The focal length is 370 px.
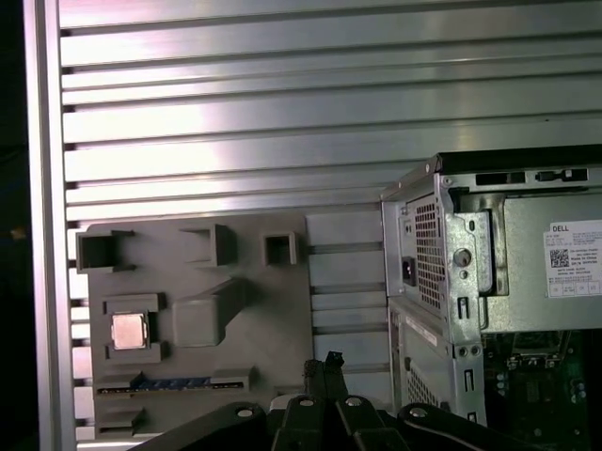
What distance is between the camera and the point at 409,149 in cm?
37.2

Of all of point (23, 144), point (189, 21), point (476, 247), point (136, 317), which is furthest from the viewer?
point (23, 144)

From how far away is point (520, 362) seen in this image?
13.50 inches

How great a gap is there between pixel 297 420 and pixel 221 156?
0.318 metres

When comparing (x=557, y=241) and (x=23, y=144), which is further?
(x=23, y=144)

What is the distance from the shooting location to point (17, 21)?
1.318 metres

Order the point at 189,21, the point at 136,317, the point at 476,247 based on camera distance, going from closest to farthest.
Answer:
the point at 476,247, the point at 136,317, the point at 189,21

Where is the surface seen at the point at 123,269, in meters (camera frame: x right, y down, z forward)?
(-0.168, 0.037, 0.354)

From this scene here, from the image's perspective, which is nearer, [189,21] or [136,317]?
[136,317]

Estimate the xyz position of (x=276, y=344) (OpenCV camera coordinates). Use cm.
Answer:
(-2.3, 11.1, 36.5)

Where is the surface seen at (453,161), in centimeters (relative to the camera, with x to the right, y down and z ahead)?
(8.2, -3.7, 19.8)

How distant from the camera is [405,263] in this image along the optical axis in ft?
1.090

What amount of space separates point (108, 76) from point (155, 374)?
30.8 cm

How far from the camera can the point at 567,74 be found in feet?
1.216

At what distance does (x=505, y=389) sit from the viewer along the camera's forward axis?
344 mm

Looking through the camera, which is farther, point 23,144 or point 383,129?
point 23,144

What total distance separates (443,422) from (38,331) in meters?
0.417

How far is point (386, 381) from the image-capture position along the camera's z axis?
36.5cm

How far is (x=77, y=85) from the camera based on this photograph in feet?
1.259

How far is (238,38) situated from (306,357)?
13.00 inches

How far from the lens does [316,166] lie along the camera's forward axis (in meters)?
0.375

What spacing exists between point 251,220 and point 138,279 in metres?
0.127

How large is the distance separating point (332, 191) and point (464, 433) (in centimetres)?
29.5
